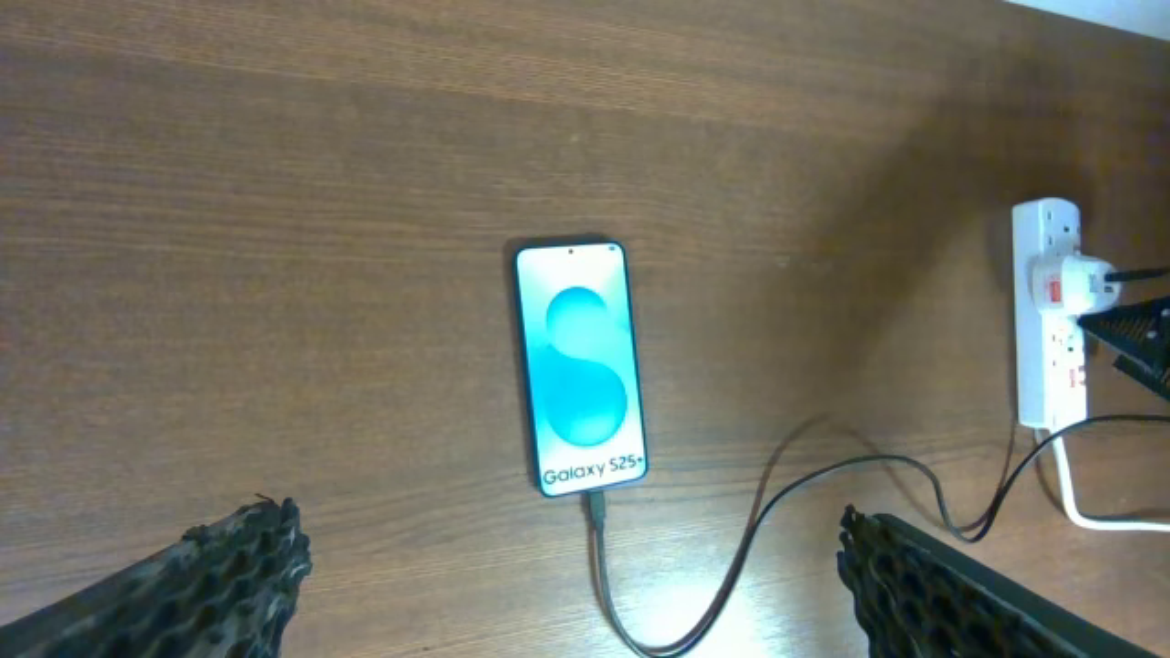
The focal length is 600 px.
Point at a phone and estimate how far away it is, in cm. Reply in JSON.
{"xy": [571, 275], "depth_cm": 38.0}
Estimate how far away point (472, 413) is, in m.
0.366
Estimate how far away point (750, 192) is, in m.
0.445
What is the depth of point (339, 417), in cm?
33.9
